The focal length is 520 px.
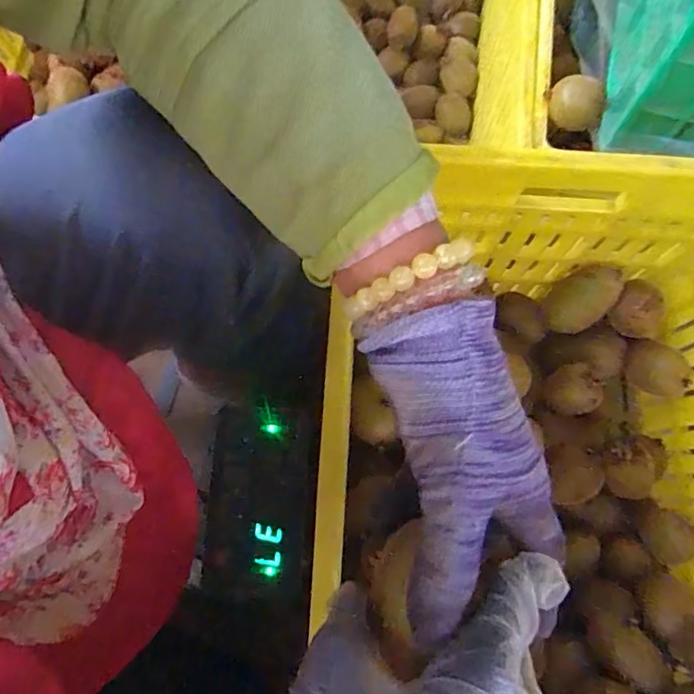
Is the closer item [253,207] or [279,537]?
[253,207]

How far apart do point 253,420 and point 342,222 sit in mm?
436

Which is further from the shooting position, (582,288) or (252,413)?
(252,413)

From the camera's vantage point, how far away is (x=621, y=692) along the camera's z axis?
40.2cm

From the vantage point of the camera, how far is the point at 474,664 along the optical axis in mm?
188

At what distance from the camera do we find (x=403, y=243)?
0.21m

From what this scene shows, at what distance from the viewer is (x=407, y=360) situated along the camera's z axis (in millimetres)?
206

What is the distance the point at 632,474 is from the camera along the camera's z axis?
47.5 centimetres

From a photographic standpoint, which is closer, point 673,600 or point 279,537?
point 673,600

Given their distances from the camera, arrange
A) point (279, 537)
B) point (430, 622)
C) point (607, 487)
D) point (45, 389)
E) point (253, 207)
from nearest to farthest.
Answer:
point (430, 622), point (253, 207), point (45, 389), point (607, 487), point (279, 537)

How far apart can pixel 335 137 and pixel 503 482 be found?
0.486 ft

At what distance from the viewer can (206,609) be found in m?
0.51

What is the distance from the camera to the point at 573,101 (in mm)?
505

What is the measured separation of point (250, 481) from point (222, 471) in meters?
0.03

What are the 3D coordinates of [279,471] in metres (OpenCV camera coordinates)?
(-0.076, 0.140, 0.588)

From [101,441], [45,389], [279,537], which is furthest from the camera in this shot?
[279,537]

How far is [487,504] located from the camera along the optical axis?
0.20 m

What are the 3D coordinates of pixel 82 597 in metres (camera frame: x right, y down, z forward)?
(-0.207, 0.196, 0.410)

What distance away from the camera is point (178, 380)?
2.241 feet

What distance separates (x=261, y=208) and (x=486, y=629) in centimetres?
19.7

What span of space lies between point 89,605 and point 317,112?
0.40m

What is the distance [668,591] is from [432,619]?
37.9 centimetres

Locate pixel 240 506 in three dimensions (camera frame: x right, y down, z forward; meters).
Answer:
(-0.118, 0.175, 0.579)
